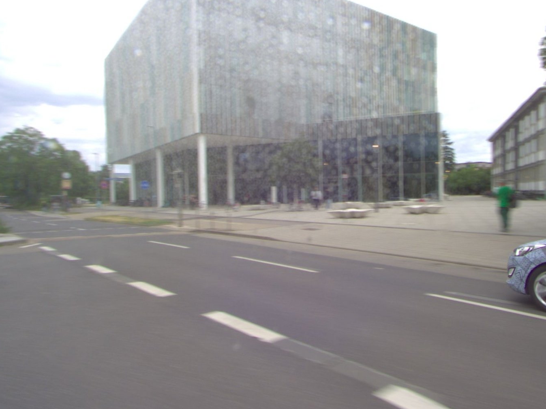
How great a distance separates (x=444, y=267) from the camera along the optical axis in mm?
8651

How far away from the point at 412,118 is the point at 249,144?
69.8 feet

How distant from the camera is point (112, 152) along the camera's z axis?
77699 millimetres

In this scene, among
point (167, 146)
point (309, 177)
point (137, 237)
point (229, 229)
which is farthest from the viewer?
point (167, 146)

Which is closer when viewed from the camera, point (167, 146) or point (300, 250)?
point (300, 250)

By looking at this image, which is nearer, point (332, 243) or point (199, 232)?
point (332, 243)

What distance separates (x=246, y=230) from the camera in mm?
18842

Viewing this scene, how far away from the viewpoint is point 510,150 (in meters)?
59.4

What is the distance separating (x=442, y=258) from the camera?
973 centimetres

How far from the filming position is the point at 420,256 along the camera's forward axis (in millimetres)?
10154

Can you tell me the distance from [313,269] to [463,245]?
542 centimetres

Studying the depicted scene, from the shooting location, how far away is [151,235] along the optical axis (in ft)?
60.0

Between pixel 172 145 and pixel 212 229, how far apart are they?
36072 mm

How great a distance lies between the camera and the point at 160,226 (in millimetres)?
24561

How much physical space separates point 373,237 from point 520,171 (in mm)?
49365

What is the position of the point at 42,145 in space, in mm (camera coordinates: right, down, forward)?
(-45866, -11314, 82297)

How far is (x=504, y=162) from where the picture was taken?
65814 mm

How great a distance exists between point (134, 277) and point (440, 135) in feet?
147

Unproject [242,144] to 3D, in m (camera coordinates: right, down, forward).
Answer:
(-4.11, -7.73, 53.63)

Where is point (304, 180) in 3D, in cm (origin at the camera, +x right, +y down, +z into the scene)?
(251, -183, 3124)

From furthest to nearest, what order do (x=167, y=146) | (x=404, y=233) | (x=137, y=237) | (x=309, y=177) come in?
(x=167, y=146) > (x=309, y=177) > (x=137, y=237) > (x=404, y=233)

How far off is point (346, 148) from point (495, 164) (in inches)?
1687

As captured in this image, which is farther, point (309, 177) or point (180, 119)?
point (180, 119)
